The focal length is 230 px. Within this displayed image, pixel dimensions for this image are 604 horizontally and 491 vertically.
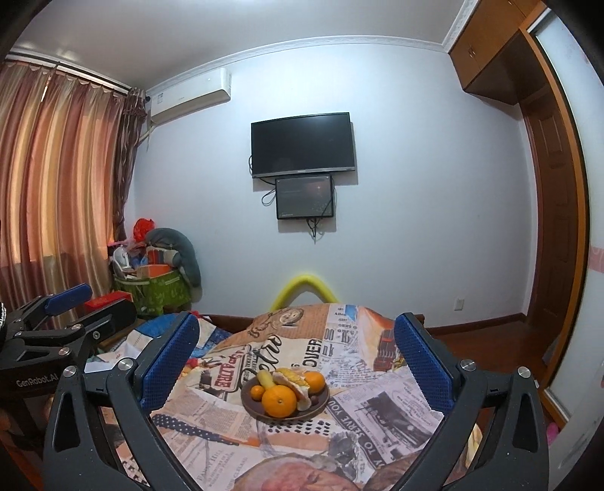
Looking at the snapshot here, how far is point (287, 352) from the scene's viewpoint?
648 millimetres

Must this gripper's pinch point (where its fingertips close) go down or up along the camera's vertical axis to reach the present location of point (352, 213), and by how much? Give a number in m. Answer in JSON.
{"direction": "up", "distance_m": 0.297}

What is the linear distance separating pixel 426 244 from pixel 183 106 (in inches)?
90.49

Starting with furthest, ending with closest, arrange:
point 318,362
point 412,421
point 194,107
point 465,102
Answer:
point 194,107, point 465,102, point 318,362, point 412,421

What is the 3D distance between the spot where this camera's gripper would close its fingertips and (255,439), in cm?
36.8

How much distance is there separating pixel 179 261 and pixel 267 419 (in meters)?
1.605

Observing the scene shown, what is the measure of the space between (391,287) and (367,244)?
1.209ft

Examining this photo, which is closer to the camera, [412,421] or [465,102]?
[412,421]

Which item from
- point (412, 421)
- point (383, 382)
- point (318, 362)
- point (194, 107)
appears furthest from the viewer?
point (194, 107)

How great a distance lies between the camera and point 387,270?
5.199 feet

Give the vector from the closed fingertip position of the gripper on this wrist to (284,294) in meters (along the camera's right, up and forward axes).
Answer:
(-0.077, -0.281, 1.559)

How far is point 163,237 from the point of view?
5.527ft

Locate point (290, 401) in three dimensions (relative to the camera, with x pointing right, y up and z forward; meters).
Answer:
(-0.009, -0.276, 0.365)

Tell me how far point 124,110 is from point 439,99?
9.314 ft

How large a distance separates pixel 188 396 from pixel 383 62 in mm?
2289

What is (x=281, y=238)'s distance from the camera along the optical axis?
66.70 inches

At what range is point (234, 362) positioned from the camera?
22.14 inches

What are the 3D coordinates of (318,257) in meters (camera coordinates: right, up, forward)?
(0.163, -0.049, 1.665)

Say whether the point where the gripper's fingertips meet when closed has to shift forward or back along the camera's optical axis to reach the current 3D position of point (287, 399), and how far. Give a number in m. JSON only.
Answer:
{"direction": "forward", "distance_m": 0.237}

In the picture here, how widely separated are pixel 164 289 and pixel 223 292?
49.4 cm

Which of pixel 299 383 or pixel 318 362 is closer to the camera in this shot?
pixel 299 383

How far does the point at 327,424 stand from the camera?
352mm

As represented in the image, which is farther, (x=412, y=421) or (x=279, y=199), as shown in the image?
(x=279, y=199)

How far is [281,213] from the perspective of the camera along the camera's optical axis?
1.590 m

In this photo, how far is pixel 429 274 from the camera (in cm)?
152.9

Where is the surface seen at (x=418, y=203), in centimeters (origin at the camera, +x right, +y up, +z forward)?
(87.9, 34.0, 147.5)

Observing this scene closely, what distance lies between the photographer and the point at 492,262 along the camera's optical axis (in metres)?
1.405
